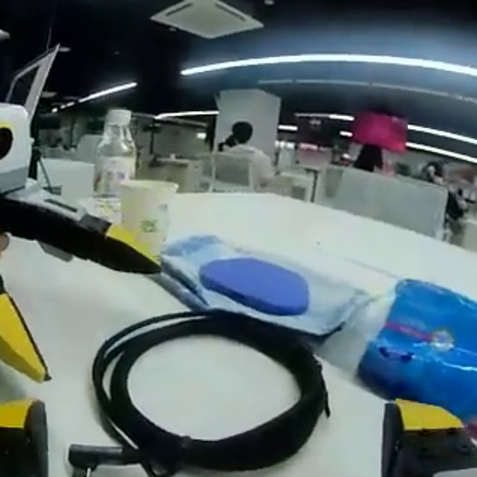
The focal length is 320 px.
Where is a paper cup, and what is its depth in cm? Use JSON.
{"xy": [146, 199], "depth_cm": 35.6}
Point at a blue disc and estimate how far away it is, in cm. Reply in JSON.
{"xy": [261, 285], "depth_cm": 29.4}
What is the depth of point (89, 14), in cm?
270.5
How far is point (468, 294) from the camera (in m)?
0.380
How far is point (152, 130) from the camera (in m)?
4.806
